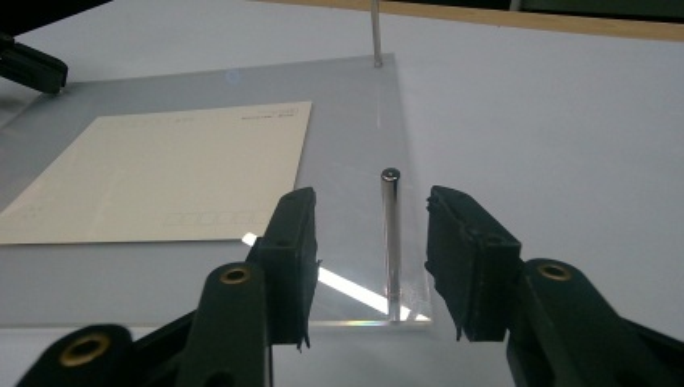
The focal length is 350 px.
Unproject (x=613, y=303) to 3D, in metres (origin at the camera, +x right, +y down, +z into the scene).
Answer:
(0.111, 0.045, 0.142)

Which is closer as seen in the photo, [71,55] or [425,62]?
[425,62]

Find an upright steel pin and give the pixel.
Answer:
(391, 242)

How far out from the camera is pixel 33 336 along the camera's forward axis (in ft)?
0.517

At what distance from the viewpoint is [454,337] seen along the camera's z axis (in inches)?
5.47

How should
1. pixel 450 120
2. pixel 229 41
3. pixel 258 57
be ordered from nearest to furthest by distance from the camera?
1. pixel 450 120
2. pixel 258 57
3. pixel 229 41

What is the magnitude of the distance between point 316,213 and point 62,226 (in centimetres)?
15.3

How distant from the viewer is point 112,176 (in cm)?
23.6

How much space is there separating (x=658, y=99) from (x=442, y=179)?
0.170m

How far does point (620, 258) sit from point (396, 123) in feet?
0.485

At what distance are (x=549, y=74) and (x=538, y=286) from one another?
0.883 ft

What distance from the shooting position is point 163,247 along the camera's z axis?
18.7cm

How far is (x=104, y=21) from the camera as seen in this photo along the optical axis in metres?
0.494

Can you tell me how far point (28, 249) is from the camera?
0.197 meters

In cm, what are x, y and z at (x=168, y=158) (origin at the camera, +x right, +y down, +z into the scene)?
(-12.1, -2.4, 24.4)

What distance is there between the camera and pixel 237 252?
0.180 metres

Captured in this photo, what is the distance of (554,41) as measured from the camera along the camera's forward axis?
0.313 meters

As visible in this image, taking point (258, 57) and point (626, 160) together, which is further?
point (258, 57)
